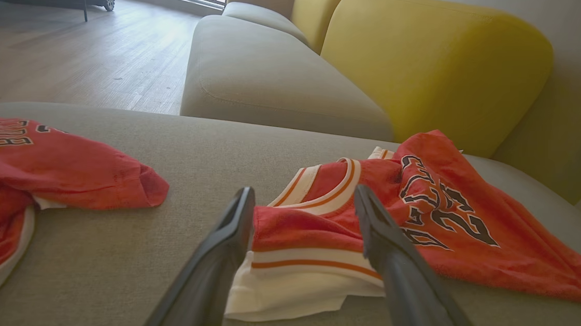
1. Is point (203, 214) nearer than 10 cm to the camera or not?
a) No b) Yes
a)
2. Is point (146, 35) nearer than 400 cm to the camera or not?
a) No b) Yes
b)
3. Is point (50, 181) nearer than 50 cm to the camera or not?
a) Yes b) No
a)
